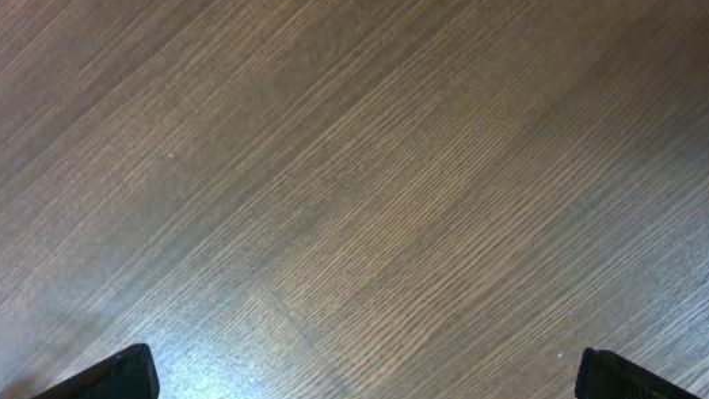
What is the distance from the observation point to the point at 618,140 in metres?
0.257

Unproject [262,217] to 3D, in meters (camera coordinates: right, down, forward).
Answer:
(-0.060, 0.012, 0.294)

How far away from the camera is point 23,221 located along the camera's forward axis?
1.070 feet

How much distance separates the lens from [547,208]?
0.262 m

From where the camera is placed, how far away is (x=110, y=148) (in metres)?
0.317

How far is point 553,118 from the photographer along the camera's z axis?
0.264m

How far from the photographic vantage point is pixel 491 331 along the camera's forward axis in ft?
0.865

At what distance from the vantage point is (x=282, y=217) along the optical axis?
0.957 feet

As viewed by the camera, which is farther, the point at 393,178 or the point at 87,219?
the point at 87,219

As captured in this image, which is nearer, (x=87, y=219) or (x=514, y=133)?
(x=514, y=133)

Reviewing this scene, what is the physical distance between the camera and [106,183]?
1.038 feet

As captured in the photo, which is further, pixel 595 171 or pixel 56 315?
pixel 56 315

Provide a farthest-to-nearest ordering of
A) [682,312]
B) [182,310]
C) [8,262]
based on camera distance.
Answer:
[8,262] → [182,310] → [682,312]

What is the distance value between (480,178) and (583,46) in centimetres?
10.3

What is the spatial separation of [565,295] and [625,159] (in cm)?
8.9

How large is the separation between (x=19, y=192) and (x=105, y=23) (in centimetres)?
13.6

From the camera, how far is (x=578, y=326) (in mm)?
255

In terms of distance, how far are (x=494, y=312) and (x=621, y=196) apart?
0.341 ft

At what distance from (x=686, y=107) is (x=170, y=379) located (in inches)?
14.58

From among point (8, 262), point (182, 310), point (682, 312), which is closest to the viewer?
point (682, 312)

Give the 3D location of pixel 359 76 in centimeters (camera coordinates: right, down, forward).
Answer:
(0.4, -8.0, 28.8)

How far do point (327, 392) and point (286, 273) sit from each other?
0.080 metres

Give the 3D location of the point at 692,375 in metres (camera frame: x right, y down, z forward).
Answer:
(0.197, 0.102, 0.242)
